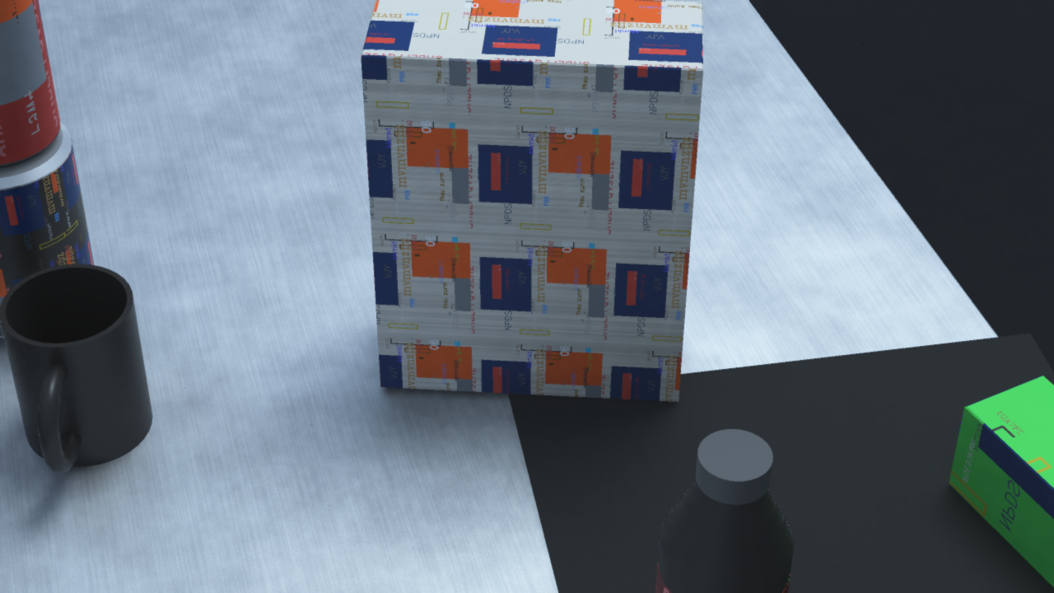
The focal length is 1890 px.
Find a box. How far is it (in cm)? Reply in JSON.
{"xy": [533, 193], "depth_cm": 92.9}
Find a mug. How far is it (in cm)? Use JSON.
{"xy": [80, 376], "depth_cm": 93.5}
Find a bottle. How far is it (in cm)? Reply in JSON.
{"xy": [727, 524], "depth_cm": 75.5}
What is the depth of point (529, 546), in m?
0.930
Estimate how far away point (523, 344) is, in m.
0.992
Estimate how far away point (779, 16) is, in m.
2.989
